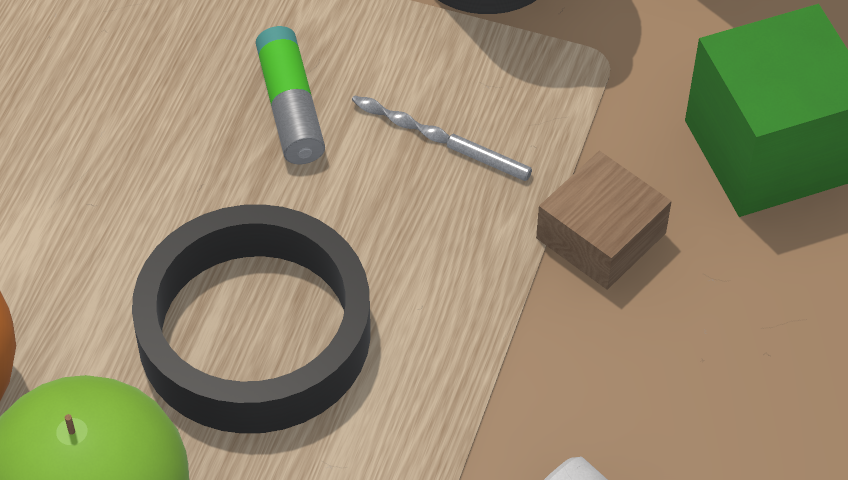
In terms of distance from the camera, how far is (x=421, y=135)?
93.4 centimetres

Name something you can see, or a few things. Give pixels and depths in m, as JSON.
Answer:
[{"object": "battery", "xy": [290, 95], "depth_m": 0.923}]

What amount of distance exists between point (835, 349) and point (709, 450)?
7.3 centimetres

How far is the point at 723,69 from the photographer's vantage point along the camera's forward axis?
0.886 m

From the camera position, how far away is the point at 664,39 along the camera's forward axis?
0.968 meters

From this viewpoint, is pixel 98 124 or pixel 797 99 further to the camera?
pixel 98 124

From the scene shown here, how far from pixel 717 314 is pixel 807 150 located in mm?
78

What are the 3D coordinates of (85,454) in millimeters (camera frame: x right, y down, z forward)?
(-121, 77, 761)

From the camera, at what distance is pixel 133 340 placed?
0.872 meters

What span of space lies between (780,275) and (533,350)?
0.111 m

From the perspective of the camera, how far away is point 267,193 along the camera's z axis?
916 mm

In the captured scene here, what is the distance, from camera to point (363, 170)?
92.3cm

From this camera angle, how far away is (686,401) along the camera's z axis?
33.81 inches

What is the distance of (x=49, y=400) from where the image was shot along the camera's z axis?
77.6cm

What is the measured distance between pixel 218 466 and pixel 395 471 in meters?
0.070

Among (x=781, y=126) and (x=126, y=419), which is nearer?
(x=126, y=419)

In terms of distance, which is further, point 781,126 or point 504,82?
point 504,82

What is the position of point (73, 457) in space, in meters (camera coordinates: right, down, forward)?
(-0.125, 0.078, 0.760)
